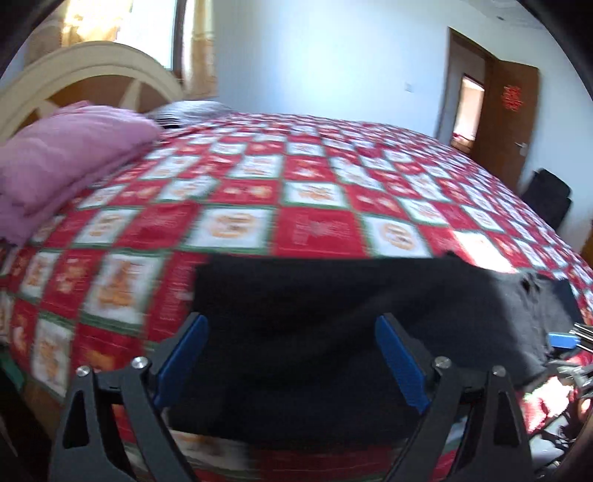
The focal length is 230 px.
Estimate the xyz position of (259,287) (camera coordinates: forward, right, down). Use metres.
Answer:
(0.149, -0.020, 0.023)

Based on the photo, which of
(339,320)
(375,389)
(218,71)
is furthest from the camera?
(218,71)

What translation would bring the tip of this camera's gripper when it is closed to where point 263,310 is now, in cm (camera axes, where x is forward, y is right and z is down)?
(1.4, -1.6, 0.3)

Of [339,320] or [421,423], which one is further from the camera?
[339,320]

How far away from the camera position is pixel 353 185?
0.36 metres

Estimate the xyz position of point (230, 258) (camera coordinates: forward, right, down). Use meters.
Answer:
(0.170, -0.045, 0.005)

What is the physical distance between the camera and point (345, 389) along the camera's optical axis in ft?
0.38

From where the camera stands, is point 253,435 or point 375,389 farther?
point 375,389

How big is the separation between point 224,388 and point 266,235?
0.508ft

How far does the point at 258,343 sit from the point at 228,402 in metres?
0.04

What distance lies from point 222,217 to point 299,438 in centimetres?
23.3

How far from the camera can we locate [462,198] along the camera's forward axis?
40.2 cm

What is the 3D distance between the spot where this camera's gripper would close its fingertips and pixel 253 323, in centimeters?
2.8

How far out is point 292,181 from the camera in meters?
0.35

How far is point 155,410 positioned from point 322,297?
0.419 ft

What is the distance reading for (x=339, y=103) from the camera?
6.259 ft

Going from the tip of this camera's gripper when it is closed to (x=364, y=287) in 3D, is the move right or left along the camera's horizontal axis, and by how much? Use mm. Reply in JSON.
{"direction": "right", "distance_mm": 58}

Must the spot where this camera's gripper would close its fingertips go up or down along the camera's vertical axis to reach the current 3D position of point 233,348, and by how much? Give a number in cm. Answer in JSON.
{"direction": "down", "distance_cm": 2.5}

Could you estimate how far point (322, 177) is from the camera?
1.233ft

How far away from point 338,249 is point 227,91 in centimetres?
239.6

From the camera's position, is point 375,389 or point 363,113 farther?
point 363,113

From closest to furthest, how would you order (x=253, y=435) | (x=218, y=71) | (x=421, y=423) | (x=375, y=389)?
1. (x=421, y=423)
2. (x=253, y=435)
3. (x=375, y=389)
4. (x=218, y=71)

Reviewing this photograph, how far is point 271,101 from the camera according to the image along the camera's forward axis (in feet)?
6.29

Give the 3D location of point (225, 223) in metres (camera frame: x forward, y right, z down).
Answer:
(0.247, -0.072, -0.033)

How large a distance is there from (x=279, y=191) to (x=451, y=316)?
267 millimetres

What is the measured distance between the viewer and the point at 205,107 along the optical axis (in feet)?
3.32

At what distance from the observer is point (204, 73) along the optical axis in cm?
122.6
